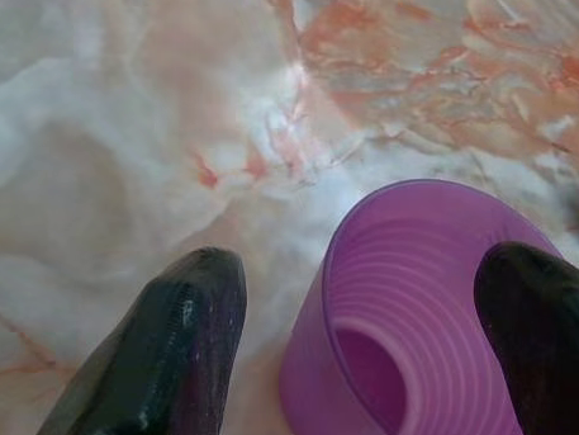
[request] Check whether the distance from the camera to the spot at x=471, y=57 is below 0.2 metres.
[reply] No
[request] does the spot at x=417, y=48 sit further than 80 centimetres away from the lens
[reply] No
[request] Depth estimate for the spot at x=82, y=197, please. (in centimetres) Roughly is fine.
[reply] Roughly 21 centimetres
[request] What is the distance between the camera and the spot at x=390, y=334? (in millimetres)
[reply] Roughly 202 millimetres
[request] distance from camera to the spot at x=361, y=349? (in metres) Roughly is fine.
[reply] Roughly 0.20 metres
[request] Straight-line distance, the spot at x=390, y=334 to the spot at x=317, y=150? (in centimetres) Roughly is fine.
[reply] Roughly 10 centimetres
